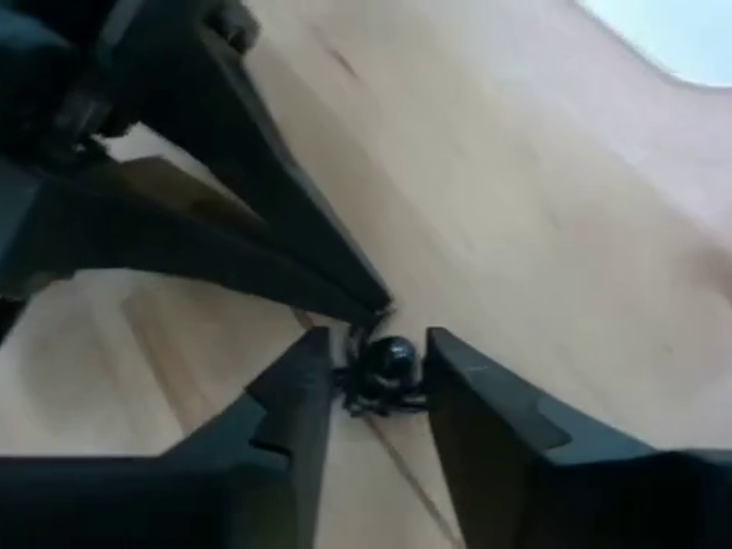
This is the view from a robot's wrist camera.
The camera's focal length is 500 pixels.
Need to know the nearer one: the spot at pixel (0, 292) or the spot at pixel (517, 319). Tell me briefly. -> Looks like the spot at pixel (0, 292).
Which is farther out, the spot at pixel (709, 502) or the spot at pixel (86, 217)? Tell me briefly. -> The spot at pixel (86, 217).
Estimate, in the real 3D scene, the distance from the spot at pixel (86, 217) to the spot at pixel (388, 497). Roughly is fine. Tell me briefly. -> Approximately 89 millimeters.
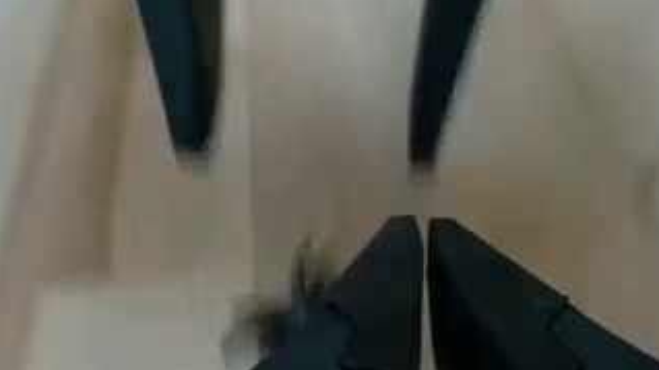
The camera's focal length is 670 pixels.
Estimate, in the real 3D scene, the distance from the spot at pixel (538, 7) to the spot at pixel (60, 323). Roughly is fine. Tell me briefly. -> Approximately 159 millimeters.
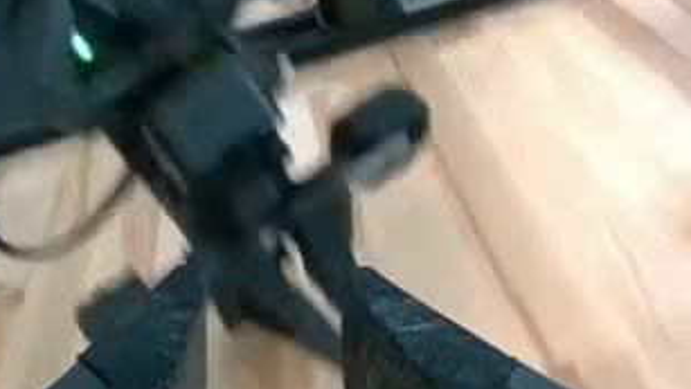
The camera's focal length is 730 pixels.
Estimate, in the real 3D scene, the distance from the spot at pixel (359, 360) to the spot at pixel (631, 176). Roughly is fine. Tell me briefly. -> Approximately 353 millimeters.
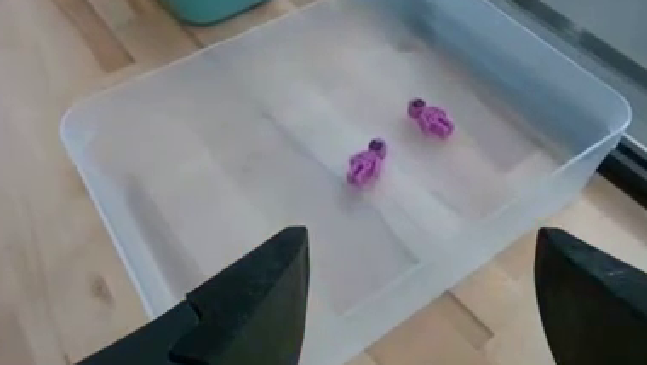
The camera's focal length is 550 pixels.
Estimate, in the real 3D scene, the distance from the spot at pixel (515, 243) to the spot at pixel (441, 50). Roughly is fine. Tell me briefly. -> Approximately 162 millimeters.
